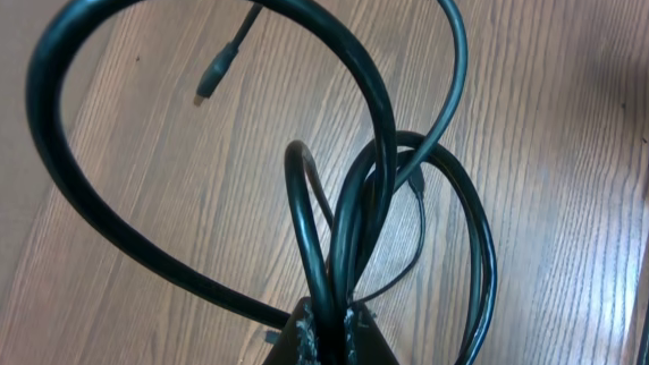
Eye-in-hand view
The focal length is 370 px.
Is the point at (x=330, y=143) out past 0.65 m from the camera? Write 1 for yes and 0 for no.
0

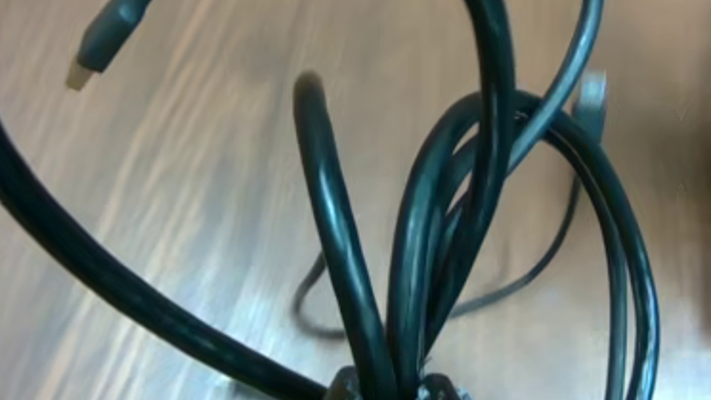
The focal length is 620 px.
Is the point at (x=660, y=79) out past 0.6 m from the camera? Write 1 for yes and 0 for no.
0

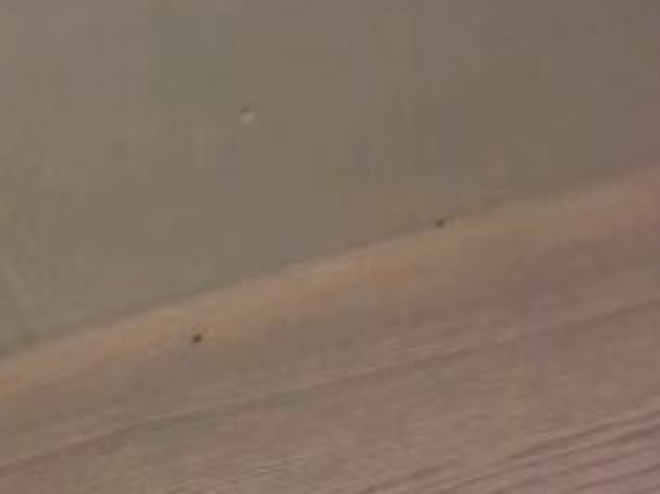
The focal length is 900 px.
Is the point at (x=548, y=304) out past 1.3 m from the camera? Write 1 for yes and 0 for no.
0

